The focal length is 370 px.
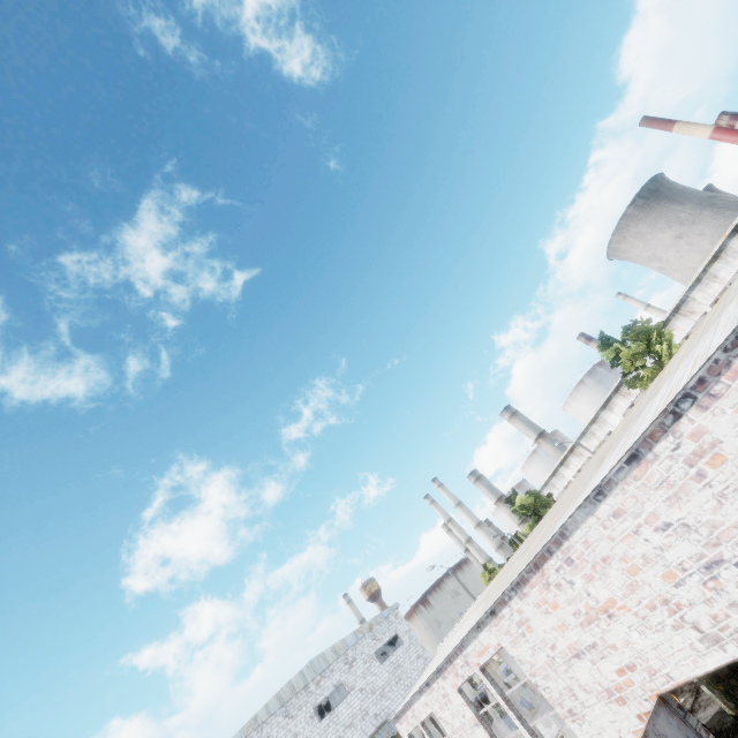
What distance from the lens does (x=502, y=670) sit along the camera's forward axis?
48375 millimetres

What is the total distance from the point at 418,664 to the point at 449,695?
1057 inches

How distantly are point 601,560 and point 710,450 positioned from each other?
9.72ft

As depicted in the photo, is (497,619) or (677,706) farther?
(497,619)

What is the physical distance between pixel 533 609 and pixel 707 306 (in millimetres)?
34018

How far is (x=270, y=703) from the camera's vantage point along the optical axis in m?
29.2

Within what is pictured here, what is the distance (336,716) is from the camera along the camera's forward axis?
97.0 feet

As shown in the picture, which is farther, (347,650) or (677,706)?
(347,650)

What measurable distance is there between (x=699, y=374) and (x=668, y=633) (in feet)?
15.0

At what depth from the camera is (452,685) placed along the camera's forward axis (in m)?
11.7

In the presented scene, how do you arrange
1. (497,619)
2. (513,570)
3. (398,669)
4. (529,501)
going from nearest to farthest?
(497,619)
(513,570)
(529,501)
(398,669)

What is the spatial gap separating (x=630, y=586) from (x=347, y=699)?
3424 centimetres

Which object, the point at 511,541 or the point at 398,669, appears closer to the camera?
the point at 398,669

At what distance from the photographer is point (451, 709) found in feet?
39.6

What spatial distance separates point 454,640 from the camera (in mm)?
12625

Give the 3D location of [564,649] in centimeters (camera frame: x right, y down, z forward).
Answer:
(422, 606, 796)

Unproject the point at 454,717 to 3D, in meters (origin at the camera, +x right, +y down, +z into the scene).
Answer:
(2.80, 11.38, 12.04)

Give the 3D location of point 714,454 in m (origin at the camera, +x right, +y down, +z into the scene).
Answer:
(4.82, 1.20, 5.15)

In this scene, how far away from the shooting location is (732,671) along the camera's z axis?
351 inches

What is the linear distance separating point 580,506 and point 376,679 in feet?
115

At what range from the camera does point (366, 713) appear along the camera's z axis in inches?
1184

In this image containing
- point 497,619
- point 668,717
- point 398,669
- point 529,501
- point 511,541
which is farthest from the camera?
point 511,541

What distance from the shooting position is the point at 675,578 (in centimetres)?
592
